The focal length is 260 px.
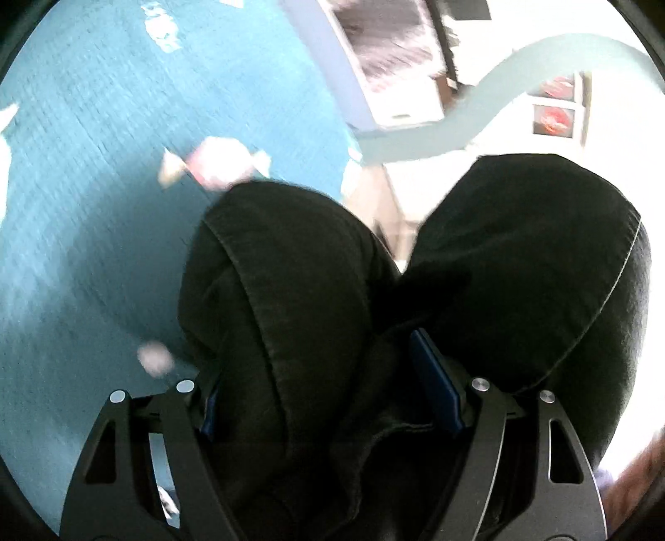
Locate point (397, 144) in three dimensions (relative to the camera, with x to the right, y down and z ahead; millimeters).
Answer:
(159, -308, 567)

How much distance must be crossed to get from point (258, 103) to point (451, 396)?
412mm

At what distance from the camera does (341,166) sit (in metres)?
0.531

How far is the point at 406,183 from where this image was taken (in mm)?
2254

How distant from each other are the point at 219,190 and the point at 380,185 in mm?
2075

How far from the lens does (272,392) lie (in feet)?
0.270

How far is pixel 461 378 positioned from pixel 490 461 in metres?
0.041

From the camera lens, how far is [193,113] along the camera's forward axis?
23.2 cm

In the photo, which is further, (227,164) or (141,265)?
(227,164)

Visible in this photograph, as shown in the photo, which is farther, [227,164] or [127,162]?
[227,164]

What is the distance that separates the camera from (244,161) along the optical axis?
313 millimetres

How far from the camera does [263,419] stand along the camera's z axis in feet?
0.254

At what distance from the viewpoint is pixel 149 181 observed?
20.3 cm

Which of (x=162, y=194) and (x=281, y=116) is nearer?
(x=162, y=194)

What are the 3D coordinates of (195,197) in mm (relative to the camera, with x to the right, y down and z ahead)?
(-159, -82, 256)

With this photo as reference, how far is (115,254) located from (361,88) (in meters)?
0.547

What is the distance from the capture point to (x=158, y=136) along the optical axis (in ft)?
0.659
